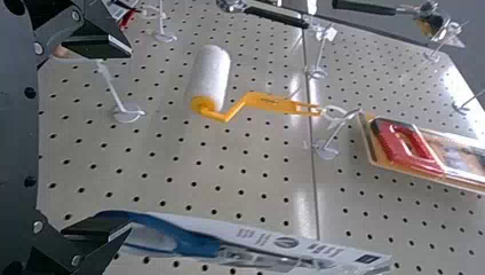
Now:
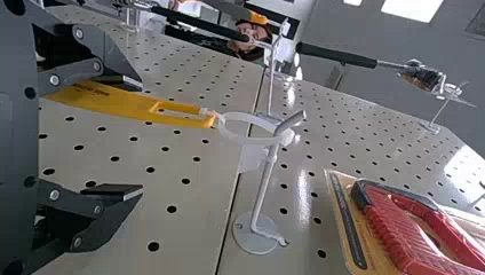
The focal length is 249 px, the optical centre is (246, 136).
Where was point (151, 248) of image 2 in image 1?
[284, 160]
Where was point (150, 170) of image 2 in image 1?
[267, 123]
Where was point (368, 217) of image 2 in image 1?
[379, 138]
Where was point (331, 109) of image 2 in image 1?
[356, 53]
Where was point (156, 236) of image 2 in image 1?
[285, 155]
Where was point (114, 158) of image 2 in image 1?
[248, 119]
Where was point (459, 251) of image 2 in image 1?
[419, 150]
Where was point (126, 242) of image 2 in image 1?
[275, 159]
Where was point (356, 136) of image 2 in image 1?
[374, 78]
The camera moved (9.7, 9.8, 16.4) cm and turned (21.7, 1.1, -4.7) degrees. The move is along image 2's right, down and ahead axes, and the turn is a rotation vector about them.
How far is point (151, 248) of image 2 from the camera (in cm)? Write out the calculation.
Match in image 1: (284, 160)
Lens distortion: small
Corrected for the turn = (284, 160) rotated by (-21.7, -1.1, 4.7) degrees = (277, 267)
Disparity in x = 277 - 151 = 126 px
Pixels from centre = 277 - 246 = 31 px
Depth = (focal length * move right - pixels from centre * move ahead) / disparity = (249 * 9.7 - 31 * 16.4) / 126 = (2415.3 - 508.4) / 126 = 1906.9 / 126 = 15.1 cm
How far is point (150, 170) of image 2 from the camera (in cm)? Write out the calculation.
Match in image 1: (267, 123)
Lens distortion: small
Corrected for the turn = (267, 123) rotated by (-21.7, -1.1, 4.7) degrees = (260, 222)
Disparity in x = 260 - 150 = 110 px
Pixels from centre = 260 - 246 = 14 px
Depth = (focal length * move right - pixels from centre * move ahead) / disparity = (249 * 9.7 - 14 * 16.4) / 110 = (2415.3 - 229.6) / 110 = 2185.7 / 110 = 19.9 cm
